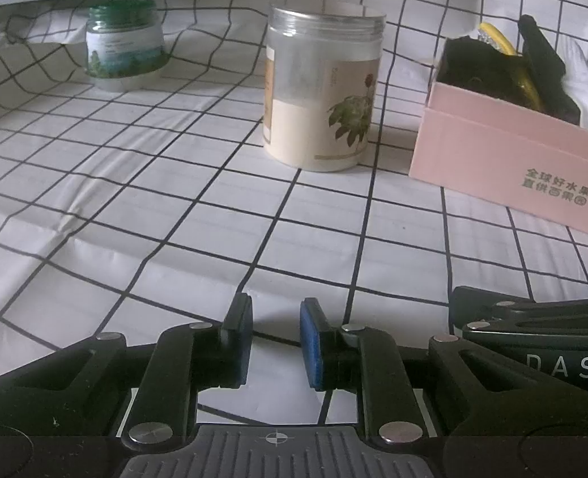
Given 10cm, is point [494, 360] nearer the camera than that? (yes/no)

yes

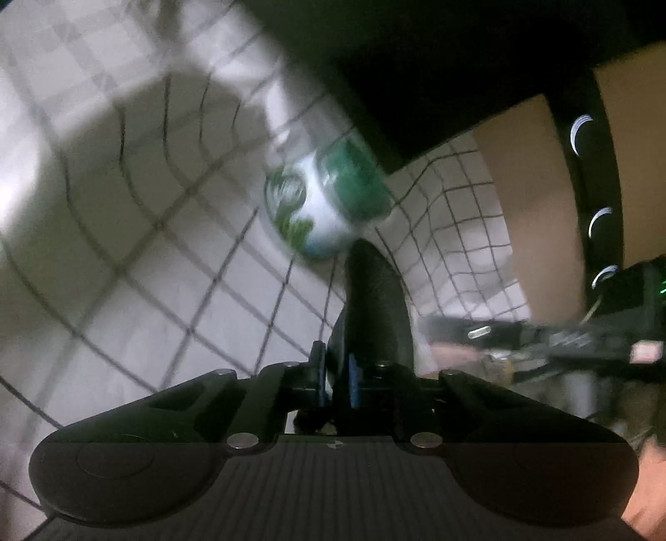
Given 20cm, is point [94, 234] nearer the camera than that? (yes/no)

yes

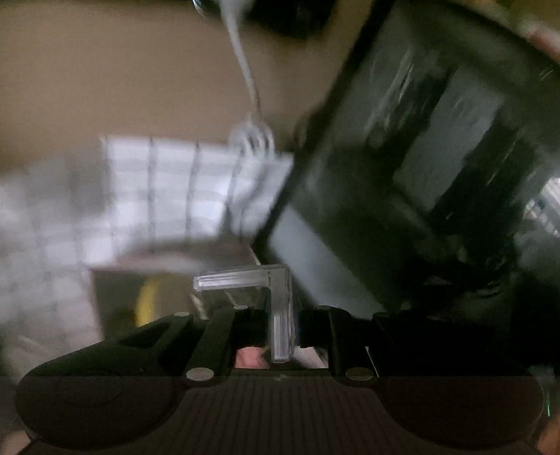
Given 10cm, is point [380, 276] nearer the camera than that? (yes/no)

no

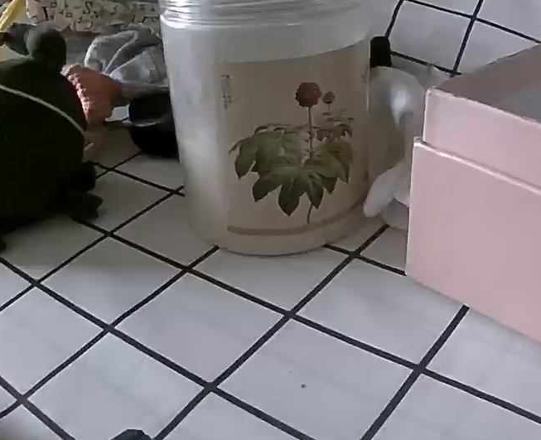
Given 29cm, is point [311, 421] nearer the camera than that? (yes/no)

yes

